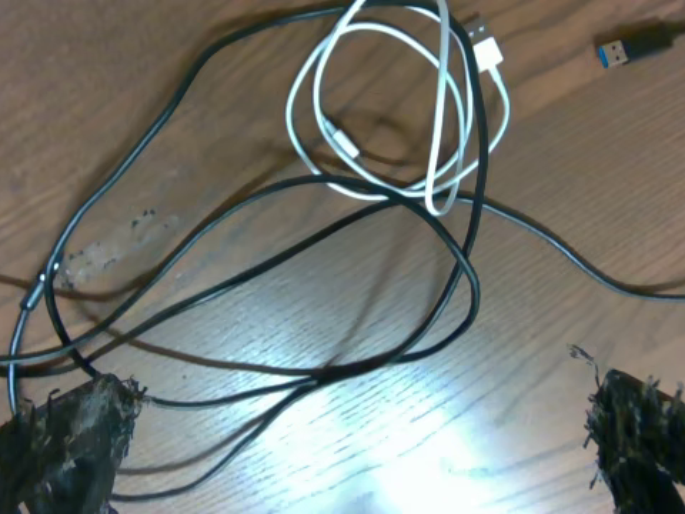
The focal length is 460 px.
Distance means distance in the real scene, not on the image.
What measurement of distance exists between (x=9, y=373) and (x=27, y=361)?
0.047 ft

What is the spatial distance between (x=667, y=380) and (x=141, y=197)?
0.36m

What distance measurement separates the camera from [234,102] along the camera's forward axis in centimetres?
25.2

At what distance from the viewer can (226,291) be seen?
279 millimetres

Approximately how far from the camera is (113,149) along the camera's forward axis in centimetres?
25.5

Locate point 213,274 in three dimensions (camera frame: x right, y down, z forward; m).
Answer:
(-0.076, 0.010, 0.276)

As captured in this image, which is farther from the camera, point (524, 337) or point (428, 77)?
point (524, 337)

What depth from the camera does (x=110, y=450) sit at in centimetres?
8.6

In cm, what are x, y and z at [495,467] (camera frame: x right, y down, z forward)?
(10.7, 14.7, 32.0)

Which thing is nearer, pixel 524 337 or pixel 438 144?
pixel 438 144

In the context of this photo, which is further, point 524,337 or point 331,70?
point 524,337

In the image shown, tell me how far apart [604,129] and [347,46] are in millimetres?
156

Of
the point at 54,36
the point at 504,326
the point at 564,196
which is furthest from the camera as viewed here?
the point at 504,326

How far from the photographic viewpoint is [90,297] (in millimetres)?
276

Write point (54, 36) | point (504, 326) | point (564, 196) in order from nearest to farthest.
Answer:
1. point (54, 36)
2. point (564, 196)
3. point (504, 326)

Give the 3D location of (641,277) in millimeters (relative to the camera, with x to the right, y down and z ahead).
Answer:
(191, 13, 289)

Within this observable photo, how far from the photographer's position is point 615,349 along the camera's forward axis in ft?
0.99

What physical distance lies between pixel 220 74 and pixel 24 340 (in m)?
0.20

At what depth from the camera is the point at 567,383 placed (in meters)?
0.31

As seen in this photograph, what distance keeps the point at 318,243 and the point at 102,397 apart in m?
0.20

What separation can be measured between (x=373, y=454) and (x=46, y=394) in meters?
0.21

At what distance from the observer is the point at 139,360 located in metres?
0.29

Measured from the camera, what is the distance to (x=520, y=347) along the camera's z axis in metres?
0.30
